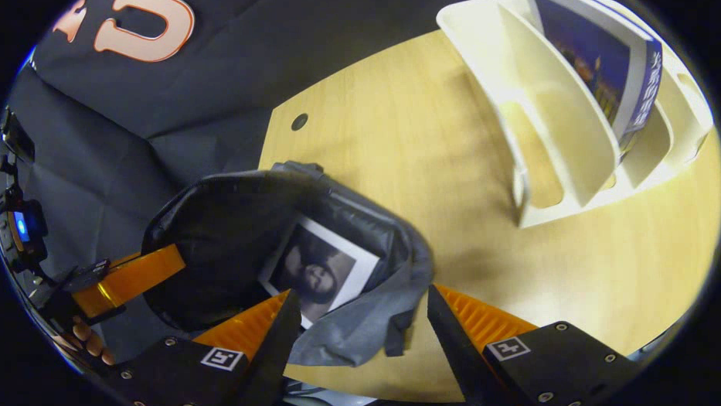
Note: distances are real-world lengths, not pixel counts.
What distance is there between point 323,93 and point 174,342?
2.121 ft

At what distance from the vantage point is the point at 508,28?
183mm

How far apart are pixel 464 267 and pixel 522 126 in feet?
0.765

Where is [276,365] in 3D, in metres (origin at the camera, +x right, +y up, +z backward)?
(-0.037, -0.084, -0.085)

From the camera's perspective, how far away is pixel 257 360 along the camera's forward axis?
73mm

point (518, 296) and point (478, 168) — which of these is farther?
point (478, 168)

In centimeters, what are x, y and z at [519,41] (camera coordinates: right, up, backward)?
(20.5, 22.7, -19.9)

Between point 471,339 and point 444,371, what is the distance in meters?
0.244

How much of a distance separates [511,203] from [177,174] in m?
1.097

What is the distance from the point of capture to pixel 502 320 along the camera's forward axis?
0.093 m

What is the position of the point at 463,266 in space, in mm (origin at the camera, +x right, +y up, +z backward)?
(127, -90, -281)

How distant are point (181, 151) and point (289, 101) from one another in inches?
19.78

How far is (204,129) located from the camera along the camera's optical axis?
732 mm

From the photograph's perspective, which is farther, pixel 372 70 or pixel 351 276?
pixel 372 70

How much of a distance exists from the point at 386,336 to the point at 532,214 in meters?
0.247

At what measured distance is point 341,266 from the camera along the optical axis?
1.125 ft

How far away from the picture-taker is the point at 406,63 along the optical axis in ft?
1.496

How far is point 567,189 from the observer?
8.96 inches

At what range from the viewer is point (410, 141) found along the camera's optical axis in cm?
38.6

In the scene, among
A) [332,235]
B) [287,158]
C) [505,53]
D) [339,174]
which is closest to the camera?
[505,53]

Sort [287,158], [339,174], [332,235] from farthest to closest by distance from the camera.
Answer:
[287,158] → [339,174] → [332,235]

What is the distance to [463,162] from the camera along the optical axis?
12.74 inches

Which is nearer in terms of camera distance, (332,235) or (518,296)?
(518,296)
